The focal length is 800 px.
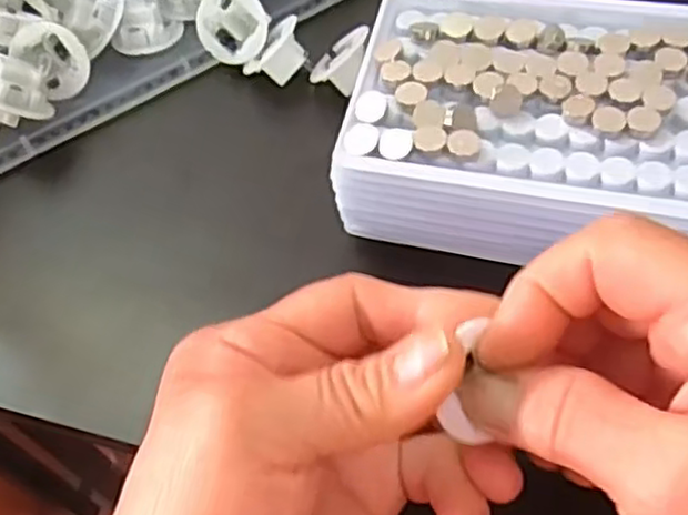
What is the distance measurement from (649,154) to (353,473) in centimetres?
14.3

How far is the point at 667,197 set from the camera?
255mm

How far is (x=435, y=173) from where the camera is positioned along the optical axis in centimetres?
26.6

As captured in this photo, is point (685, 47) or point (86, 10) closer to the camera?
point (685, 47)

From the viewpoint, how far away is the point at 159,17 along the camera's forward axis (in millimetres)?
374

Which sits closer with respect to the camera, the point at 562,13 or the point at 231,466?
the point at 231,466

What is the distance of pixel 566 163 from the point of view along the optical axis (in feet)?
0.864

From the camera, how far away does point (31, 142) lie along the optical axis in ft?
1.155

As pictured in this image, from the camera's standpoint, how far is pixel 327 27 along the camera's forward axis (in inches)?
14.81

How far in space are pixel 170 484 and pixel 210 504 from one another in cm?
1.4

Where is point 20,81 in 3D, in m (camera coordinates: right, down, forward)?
(-0.135, -0.074, 0.341)

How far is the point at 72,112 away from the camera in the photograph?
355mm

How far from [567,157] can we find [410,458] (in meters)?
0.111

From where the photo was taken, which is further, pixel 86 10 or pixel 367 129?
pixel 86 10

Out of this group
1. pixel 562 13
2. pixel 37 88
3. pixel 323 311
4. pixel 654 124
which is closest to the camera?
pixel 323 311

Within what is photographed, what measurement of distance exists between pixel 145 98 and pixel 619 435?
26.6 centimetres

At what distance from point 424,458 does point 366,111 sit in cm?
11.9

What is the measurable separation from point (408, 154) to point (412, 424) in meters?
0.100

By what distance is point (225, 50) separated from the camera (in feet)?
1.202

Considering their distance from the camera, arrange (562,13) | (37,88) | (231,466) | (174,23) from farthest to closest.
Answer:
(174,23) > (37,88) > (562,13) > (231,466)

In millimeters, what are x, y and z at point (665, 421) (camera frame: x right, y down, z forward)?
(69, 35, 170)

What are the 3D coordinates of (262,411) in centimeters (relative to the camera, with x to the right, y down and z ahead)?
(-2.0, 3.8, 20.0)

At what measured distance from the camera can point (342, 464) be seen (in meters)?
0.237
